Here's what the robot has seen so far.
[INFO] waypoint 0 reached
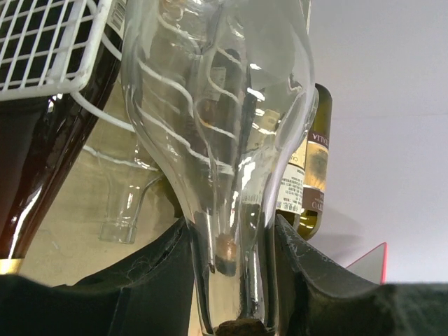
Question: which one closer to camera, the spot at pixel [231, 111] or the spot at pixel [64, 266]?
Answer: the spot at pixel [231, 111]

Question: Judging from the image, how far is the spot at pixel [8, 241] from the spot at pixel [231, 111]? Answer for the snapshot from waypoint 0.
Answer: about 6.3in

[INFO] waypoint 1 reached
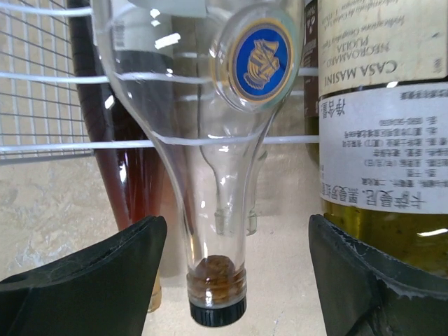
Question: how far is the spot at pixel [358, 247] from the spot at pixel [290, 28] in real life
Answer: about 3.2in

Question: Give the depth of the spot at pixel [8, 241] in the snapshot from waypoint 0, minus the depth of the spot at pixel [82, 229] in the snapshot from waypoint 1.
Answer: -5.4in

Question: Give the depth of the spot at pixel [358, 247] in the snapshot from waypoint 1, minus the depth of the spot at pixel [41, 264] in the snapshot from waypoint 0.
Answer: -6.4in

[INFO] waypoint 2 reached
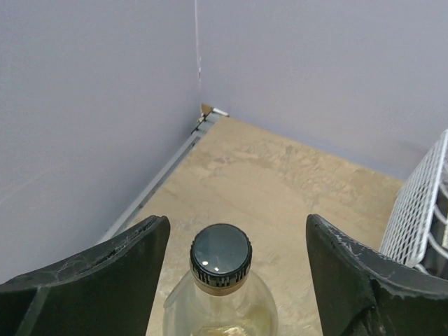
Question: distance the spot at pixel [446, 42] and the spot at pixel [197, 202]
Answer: about 15.0in

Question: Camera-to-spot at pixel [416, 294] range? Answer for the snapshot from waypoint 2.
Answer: about 1.9in

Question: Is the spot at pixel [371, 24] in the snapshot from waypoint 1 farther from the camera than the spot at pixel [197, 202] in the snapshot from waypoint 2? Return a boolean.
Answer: false

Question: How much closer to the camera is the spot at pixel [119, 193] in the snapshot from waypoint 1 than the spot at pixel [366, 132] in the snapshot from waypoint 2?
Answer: 8.5in

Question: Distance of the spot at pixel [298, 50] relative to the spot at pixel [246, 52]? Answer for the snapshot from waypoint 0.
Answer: about 0.9in

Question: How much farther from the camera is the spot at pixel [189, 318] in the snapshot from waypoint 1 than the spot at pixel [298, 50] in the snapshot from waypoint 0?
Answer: 7.3in

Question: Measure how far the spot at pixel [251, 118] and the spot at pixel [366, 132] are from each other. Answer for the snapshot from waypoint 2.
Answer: about 8.3in

